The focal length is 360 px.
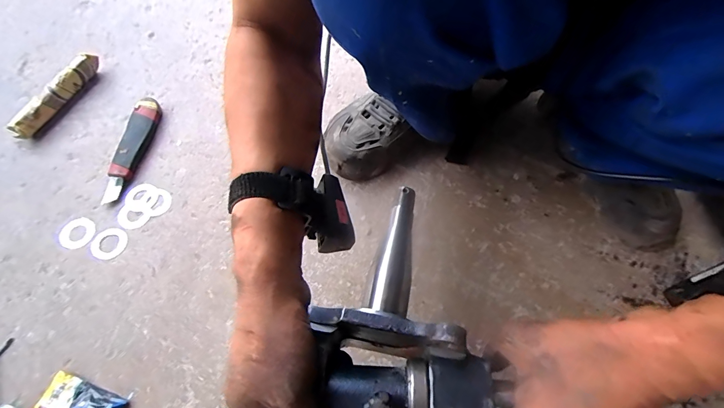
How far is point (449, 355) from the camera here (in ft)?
0.84

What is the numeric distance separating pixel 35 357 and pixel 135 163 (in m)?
0.26

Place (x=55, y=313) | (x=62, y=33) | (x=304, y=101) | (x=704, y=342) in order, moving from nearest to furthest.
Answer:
(x=704, y=342) < (x=304, y=101) < (x=55, y=313) < (x=62, y=33)

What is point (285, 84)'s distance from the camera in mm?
292

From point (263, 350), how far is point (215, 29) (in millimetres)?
612

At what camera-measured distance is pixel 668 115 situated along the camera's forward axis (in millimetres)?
207

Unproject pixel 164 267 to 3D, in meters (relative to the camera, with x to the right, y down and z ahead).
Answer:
(-0.247, 0.079, 0.446)

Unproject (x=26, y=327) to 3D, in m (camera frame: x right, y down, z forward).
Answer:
(-0.384, 0.141, 0.408)

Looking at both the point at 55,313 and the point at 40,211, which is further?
the point at 40,211

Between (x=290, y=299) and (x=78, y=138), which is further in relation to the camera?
(x=78, y=138)

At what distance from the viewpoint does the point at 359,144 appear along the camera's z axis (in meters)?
0.48

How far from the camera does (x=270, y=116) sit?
28.0cm

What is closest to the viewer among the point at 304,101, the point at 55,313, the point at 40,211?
the point at 304,101

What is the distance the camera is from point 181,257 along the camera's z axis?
45.3 cm

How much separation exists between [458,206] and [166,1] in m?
0.66

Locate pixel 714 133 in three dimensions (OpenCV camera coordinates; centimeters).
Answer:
(18.7, -3.7, 19.0)

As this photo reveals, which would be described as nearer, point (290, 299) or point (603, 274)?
point (290, 299)

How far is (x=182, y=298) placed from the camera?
0.43m

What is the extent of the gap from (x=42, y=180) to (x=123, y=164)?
11.4cm

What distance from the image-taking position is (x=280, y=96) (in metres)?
0.29

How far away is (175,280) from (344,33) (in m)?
0.38

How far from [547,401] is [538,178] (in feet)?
1.18

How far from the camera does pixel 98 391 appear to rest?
37.6 cm
